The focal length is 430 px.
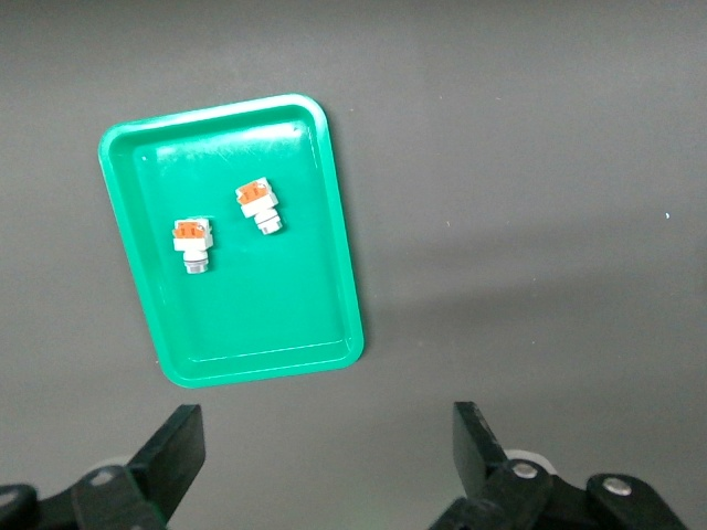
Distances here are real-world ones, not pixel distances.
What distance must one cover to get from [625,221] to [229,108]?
1.599ft

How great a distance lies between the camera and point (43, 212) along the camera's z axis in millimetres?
528

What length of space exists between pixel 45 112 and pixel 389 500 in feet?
2.242

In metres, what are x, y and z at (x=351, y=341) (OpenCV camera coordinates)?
(-0.006, 0.090, 0.538)

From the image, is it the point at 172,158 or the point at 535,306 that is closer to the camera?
the point at 172,158

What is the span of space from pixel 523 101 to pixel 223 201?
1.216 ft

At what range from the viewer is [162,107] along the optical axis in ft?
1.626

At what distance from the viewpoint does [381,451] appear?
608 mm

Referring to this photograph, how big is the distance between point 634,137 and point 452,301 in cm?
28.6

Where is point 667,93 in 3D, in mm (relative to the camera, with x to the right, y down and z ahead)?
(353, -200, 482)

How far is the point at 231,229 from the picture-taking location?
0.530 metres

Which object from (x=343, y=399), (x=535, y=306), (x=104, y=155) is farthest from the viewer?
(x=343, y=399)

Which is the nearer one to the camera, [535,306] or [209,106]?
[209,106]

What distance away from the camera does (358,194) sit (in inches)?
20.36

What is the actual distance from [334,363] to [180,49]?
412 millimetres

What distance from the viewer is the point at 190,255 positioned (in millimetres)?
508

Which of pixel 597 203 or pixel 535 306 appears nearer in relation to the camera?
pixel 597 203

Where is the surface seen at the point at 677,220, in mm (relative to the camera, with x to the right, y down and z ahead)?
(391, -60, 517)

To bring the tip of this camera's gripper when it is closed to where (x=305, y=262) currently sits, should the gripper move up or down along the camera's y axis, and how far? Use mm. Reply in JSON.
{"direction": "up", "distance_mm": 72}

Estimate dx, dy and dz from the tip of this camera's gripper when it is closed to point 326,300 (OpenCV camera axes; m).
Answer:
(-0.029, -0.022, 0.386)

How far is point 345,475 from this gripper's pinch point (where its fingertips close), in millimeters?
513

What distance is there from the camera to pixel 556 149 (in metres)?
0.499

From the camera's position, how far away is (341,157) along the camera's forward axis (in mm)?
507

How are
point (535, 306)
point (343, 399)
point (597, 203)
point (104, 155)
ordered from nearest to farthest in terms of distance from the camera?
1. point (104, 155)
2. point (597, 203)
3. point (535, 306)
4. point (343, 399)

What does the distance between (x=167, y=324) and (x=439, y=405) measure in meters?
0.376

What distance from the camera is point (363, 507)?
634 millimetres

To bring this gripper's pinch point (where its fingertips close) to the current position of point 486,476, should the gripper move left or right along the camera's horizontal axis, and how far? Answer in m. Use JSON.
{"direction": "right", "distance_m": 0.045}
